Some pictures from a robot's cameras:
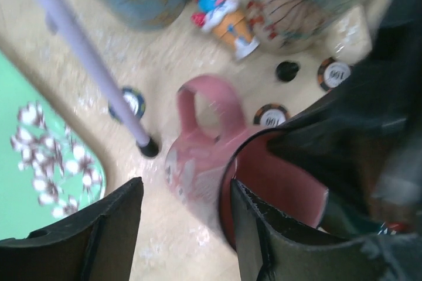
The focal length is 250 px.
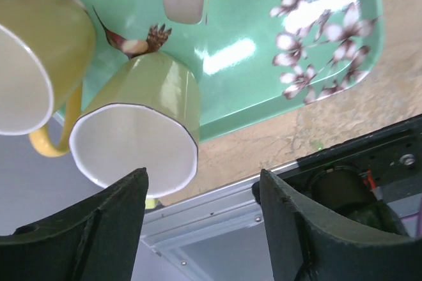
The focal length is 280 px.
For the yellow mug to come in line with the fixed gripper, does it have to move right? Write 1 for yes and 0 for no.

1

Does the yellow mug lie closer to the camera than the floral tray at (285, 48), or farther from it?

Closer

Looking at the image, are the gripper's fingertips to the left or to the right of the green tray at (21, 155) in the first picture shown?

Right

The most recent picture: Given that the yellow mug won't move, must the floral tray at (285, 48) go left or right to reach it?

Left

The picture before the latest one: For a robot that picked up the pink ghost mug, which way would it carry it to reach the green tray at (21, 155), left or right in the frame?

Left

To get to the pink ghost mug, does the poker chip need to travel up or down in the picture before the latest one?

Down

